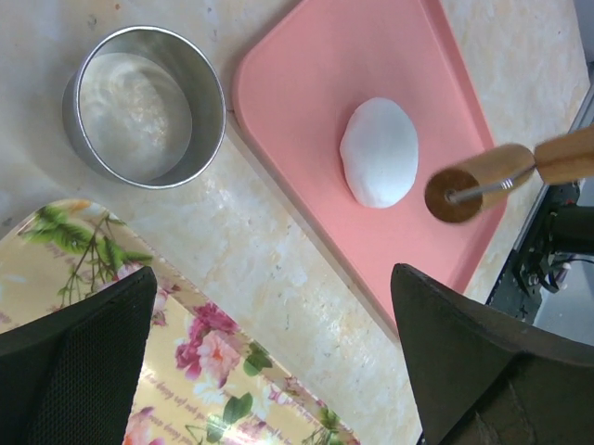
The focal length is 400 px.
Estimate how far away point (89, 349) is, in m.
0.094
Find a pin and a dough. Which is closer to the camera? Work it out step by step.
Pin: pixel (470, 181), depth ≈ 18.7 cm
Dough: pixel (378, 151), depth ≈ 26.9 cm
Comparison: 18.7 < 26.9
Answer: pin
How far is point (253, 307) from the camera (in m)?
0.260
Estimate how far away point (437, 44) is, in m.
0.353
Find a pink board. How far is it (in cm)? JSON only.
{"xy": [321, 56], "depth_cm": 27.4}
